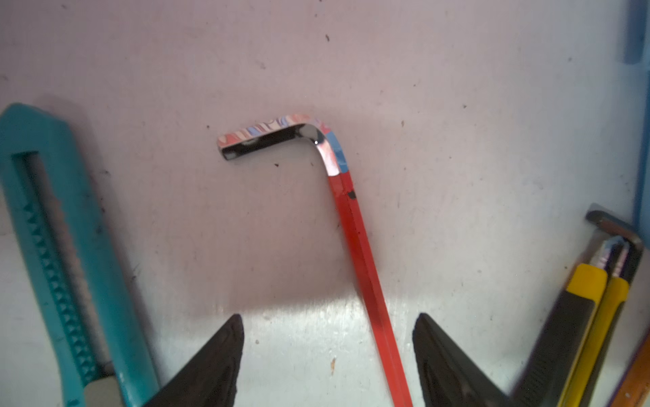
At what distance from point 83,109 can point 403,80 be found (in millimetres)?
140

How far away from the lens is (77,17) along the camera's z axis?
0.088m

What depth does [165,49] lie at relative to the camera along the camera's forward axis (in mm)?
94

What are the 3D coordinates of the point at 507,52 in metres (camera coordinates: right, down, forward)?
(0.096, -0.073, 0.120)

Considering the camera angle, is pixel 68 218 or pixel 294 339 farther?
pixel 294 339

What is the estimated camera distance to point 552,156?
132 mm

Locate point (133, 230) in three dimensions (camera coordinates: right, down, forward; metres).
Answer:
(-0.085, 0.013, 0.100)

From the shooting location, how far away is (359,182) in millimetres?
115

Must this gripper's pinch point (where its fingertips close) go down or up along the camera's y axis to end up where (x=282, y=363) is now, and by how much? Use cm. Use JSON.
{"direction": "down", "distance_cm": 2.8}

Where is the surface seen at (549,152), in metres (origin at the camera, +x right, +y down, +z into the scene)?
(0.129, -0.026, 0.132)

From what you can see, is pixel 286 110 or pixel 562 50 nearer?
pixel 286 110

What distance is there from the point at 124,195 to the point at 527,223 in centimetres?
21.0

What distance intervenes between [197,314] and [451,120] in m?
0.156

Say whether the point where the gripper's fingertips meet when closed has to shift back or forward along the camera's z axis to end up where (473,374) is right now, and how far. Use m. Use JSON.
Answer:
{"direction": "back", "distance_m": 0.030}

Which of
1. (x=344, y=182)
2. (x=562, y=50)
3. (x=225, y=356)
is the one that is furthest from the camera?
(x=562, y=50)

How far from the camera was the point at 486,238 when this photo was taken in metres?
0.131

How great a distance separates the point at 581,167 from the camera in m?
0.137

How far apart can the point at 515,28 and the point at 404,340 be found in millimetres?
169

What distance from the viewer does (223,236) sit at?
0.107m

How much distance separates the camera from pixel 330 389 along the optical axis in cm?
12.5

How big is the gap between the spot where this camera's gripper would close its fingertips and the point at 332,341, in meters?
0.034

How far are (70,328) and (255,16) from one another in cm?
14.2

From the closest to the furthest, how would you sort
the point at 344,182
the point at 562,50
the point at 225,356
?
the point at 225,356, the point at 344,182, the point at 562,50

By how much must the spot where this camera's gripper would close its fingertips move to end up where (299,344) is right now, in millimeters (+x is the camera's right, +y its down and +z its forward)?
(-14, 20, 25)

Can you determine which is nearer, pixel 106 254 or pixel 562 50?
pixel 106 254

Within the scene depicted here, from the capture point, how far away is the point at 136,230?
0.100 m

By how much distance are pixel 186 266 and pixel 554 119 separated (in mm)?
210
